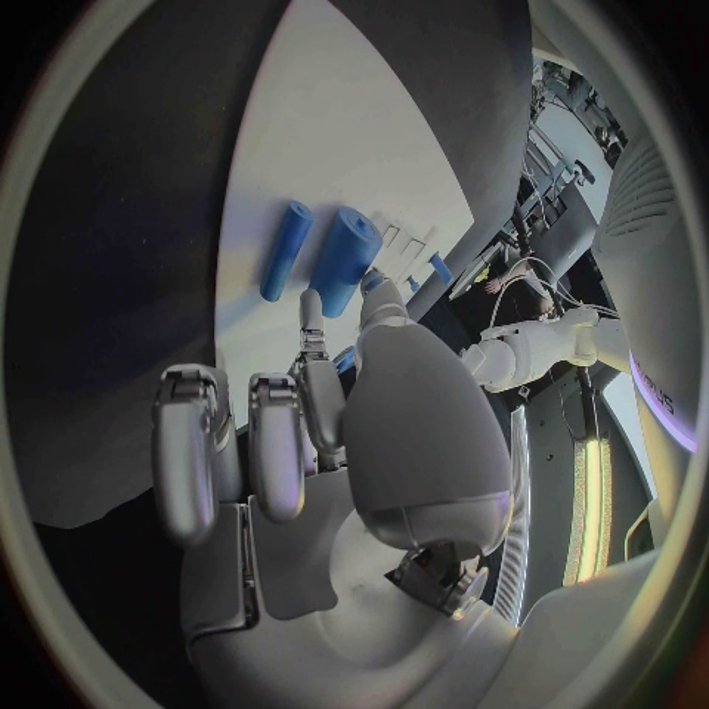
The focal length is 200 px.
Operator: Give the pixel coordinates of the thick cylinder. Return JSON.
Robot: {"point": [343, 259]}
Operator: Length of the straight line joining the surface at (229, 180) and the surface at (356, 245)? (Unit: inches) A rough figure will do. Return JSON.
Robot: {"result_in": 3}
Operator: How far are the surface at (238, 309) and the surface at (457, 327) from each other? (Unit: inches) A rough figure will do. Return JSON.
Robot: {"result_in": 109}
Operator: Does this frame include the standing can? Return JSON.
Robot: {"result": false}
